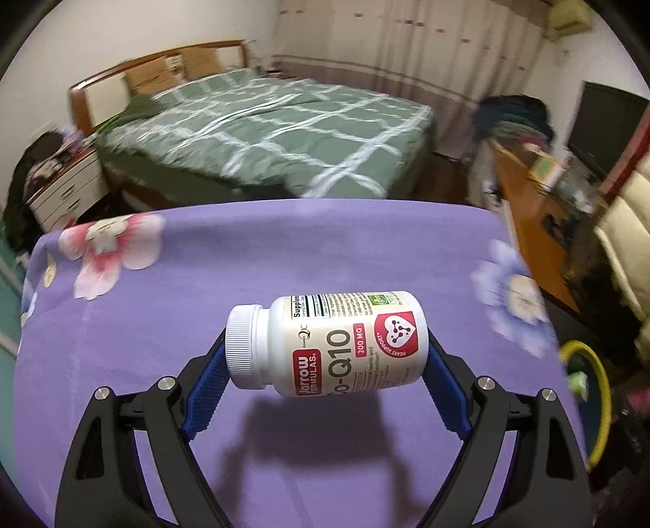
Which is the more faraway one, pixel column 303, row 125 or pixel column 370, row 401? Pixel column 303, row 125
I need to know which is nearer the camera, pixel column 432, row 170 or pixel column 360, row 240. Pixel column 360, row 240
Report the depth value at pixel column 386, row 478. About 112mm
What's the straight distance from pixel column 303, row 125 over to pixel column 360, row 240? About 865mm
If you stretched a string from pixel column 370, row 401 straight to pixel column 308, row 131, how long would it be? About 912mm
